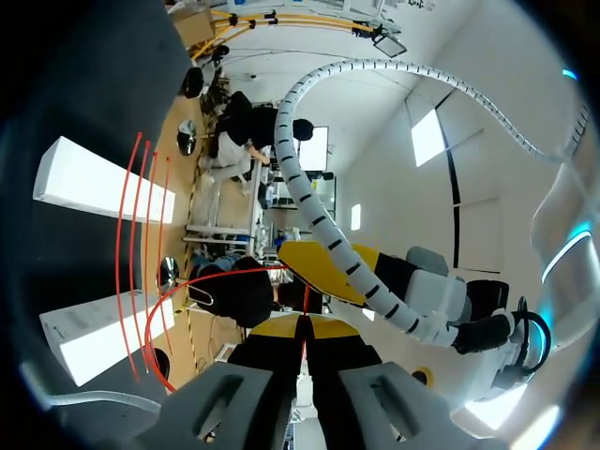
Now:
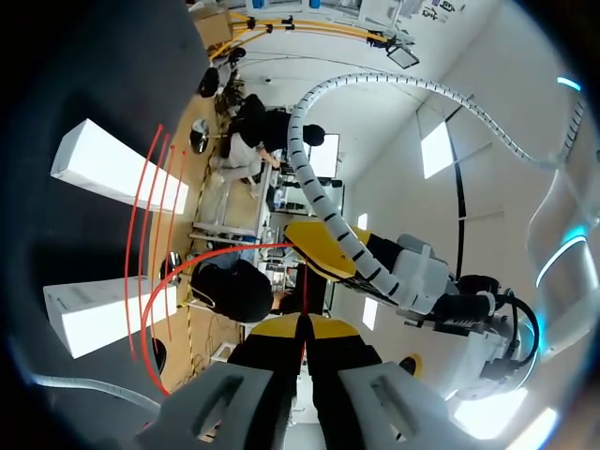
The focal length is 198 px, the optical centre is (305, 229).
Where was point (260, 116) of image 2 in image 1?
[246, 114]
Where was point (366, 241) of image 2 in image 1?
[374, 263]
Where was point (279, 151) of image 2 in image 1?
[268, 147]
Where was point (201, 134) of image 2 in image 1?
[188, 135]
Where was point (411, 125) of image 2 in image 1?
[400, 113]
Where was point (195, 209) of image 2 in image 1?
[187, 212]
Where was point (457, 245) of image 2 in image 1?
[453, 232]
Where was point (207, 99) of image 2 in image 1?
[192, 100]
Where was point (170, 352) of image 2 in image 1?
[172, 359]
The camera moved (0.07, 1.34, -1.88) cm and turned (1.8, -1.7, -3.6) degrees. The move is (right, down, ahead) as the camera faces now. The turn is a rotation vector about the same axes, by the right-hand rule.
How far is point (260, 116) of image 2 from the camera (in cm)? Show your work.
In image 1: (246, 114)
Lens distortion: too large to triangulate
Depth by eye ≈ 140.6 cm
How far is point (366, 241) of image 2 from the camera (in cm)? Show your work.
In image 1: (374, 263)
Lens distortion: small
Corrected for the turn = (374, 263) rotated by (-1.8, 1.7, 3.6) degrees = (379, 274)
Shift in y = 274 − 241 = 33 px
Pixels from centre = 274 − 229 = 45 px
Depth = (focal length × move down − pixels from centre × move ahead) ÷ shift = (198 × 1.34 − 45 × (-1.88)) ÷ 33 = (265.32 − (-84.6)) ÷ 33 = 349.92 ÷ 33 = 10.6 cm
